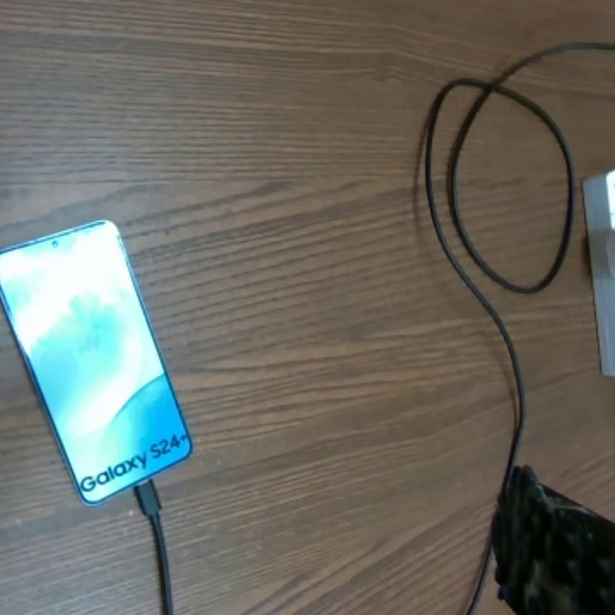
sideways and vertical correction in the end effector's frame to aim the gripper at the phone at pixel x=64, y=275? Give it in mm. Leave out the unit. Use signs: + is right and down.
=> (-103, 52)
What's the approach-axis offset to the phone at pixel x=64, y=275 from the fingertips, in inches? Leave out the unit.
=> 8.9
